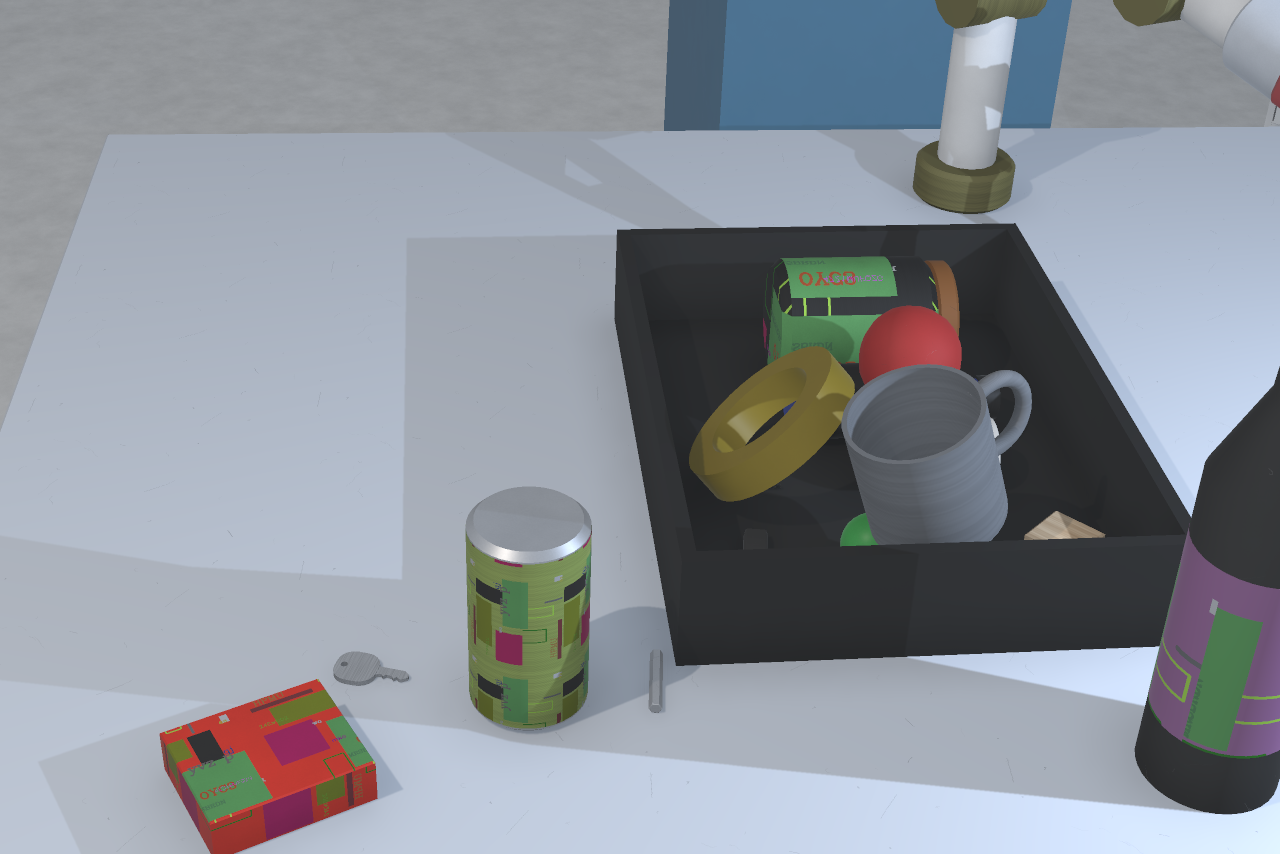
### How wide should I open the fingers to get around the can at (528, 607)?
1: 6.4 cm 2: 20.3 cm 3: 36.0 cm 4: 11.4 cm
1: 6.4 cm

### Could you estimate how far the roll of tape is from the camera?
1: 110.4 cm 2: 53.7 cm 3: 26.1 cm 4: 12.7 cm
1: 110.4 cm

### What is the longest dimension of the can at (528, 607)?
1: 13.2 cm 2: 2.2 cm 3: 7.3 cm 4: 4.0 cm
1: 13.2 cm

